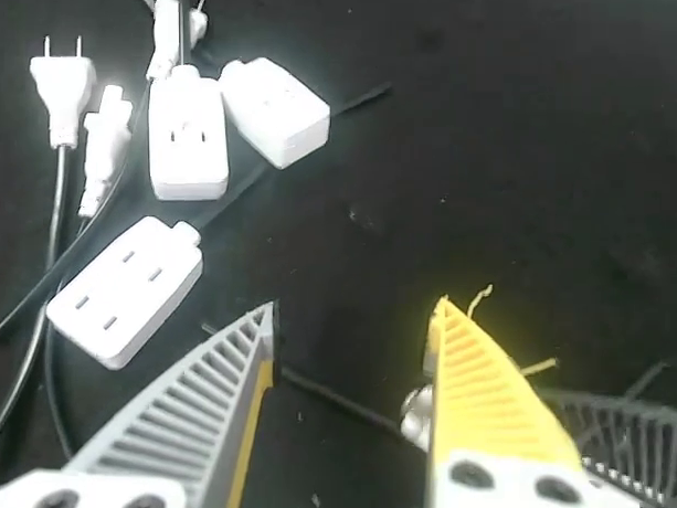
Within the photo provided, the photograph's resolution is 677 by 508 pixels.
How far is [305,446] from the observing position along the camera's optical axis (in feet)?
0.62

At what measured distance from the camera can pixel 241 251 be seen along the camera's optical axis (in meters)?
0.21

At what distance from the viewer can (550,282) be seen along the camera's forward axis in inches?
9.58

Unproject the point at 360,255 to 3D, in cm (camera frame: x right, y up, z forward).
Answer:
(1.0, -0.1, 22.7)

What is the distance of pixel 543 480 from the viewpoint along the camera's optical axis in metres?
0.07

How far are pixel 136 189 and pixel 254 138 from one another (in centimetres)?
5.5

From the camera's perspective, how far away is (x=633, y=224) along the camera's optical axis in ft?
0.89

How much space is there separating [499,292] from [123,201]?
171mm

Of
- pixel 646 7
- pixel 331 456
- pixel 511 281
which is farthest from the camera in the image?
pixel 646 7

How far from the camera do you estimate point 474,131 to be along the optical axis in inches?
10.81

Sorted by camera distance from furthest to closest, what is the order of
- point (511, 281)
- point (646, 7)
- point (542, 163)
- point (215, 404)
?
point (646, 7), point (542, 163), point (511, 281), point (215, 404)

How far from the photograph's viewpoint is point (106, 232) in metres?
0.20

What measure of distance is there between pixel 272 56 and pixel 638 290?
0.727ft

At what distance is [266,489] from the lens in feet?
0.59

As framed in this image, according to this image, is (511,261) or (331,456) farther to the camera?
(511,261)

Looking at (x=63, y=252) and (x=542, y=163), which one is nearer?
(x=63, y=252)

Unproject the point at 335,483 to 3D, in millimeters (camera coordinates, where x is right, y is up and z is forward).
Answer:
(-1, -83, 185)

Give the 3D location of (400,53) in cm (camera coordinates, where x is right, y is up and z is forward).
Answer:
(3.5, 11.5, 28.7)

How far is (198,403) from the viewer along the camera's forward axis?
93mm

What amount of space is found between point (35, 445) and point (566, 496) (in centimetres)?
16.8

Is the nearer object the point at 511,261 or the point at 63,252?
the point at 63,252

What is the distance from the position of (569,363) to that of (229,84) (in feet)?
0.65

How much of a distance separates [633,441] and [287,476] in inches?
4.43
